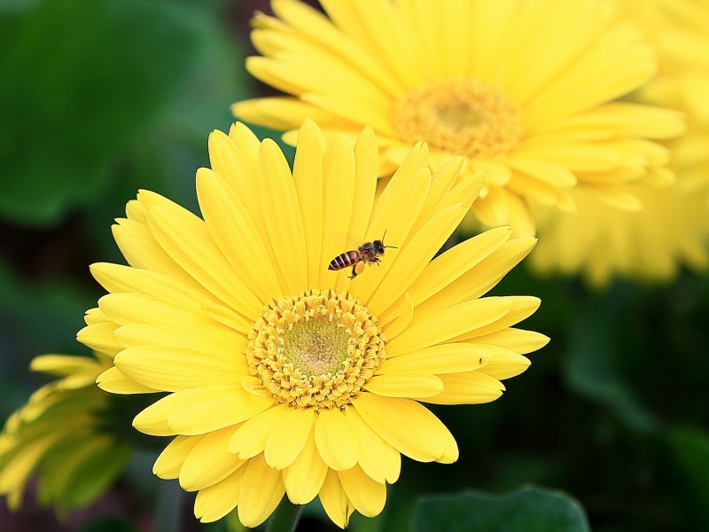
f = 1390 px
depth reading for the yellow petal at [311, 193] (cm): 25.1
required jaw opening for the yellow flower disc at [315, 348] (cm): 2.6
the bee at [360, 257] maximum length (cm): 1.3
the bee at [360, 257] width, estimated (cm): 0.4
